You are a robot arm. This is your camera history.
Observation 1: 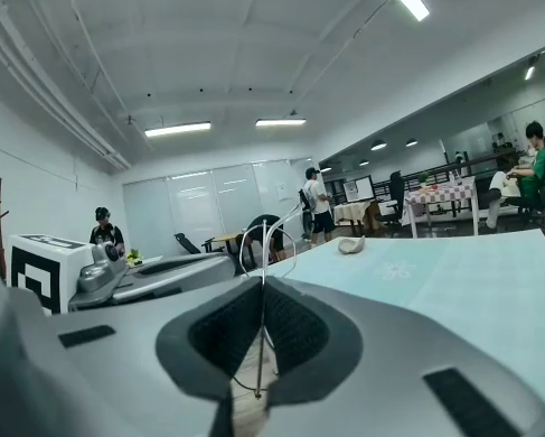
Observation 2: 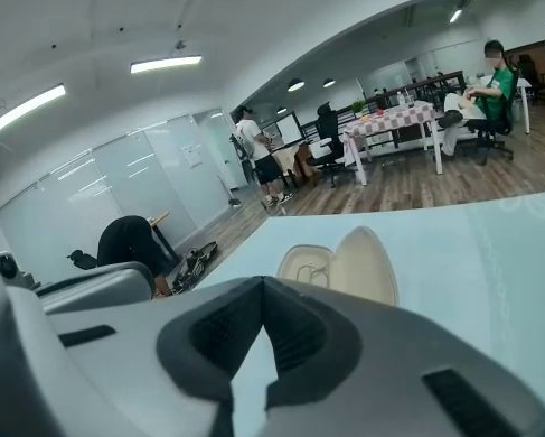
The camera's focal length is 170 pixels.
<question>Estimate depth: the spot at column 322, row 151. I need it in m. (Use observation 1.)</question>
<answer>~4.70 meters</answer>
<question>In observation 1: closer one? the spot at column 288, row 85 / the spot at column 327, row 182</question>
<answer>the spot at column 288, row 85</answer>
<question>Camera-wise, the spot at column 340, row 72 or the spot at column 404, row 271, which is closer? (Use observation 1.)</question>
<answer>the spot at column 404, row 271</answer>
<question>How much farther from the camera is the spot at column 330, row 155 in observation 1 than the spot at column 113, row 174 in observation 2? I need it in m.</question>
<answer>2.33 meters</answer>
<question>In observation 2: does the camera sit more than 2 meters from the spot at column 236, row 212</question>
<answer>yes</answer>
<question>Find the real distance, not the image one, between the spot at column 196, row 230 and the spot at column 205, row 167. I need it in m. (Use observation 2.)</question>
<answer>~1.36 meters</answer>
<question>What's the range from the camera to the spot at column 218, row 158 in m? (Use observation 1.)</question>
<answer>~3.83 meters</answer>
